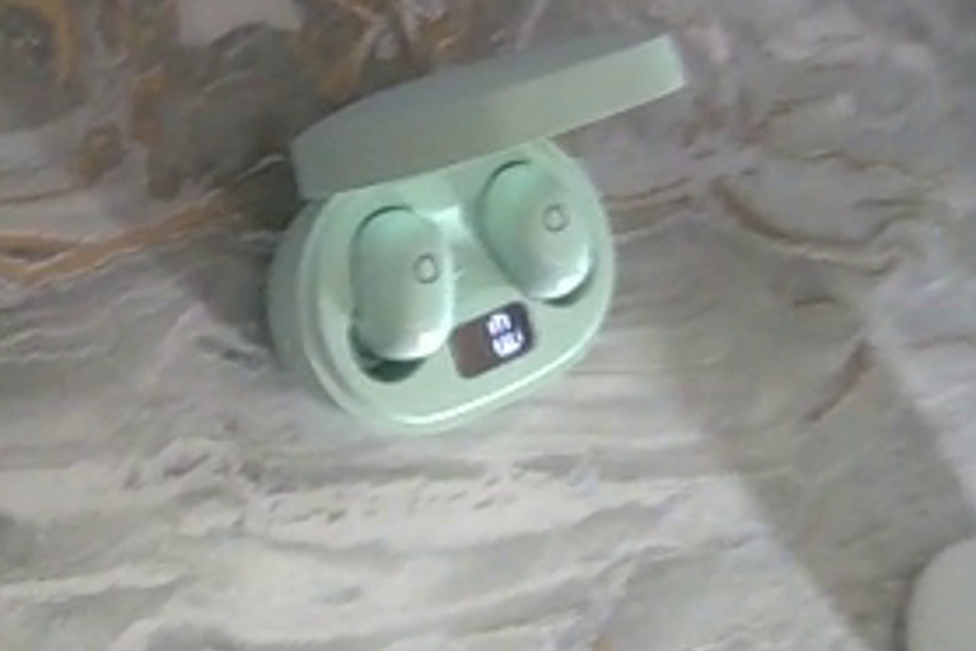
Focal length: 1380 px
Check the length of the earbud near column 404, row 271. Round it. 2 centimetres
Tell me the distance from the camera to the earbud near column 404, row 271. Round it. 20 centimetres
